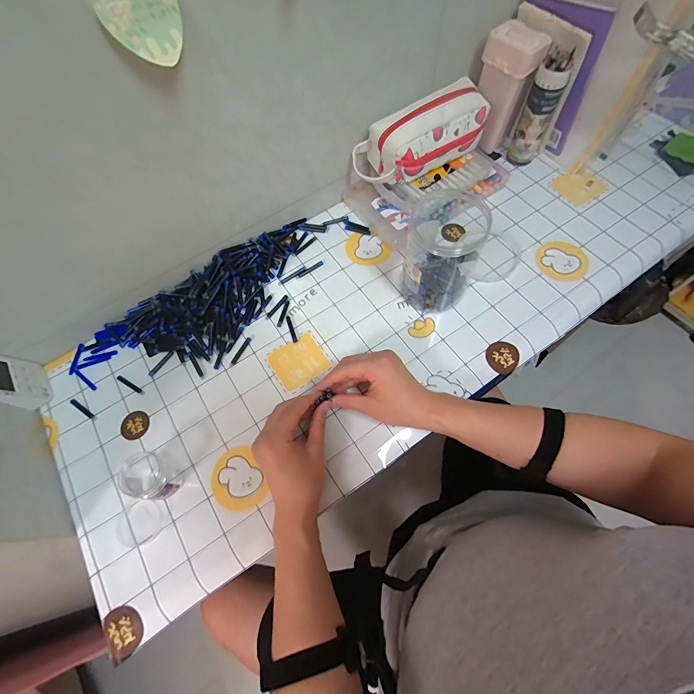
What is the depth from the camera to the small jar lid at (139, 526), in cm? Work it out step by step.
Edge pixels: (117, 523), (165, 523)
True span parallel to the image plane ≈ 5.9 cm
Apparent span = 165 - 117 = 48 px
Focal length ≈ 360 px
Depth = focal length * true span / apparent span = 360 * 5.9 / 48 = 44.2 cm
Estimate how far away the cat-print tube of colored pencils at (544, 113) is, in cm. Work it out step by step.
Edge pixels: (562, 49), (520, 165)
True span parallel to the image plane ≈ 20.6 cm
Apparent span = sqrt((562 - 520)^2 + (165 - 49)^2) = 123 px
Depth = focal length * true span / apparent span = 360 * 20.6 / 123 = 60.3 cm
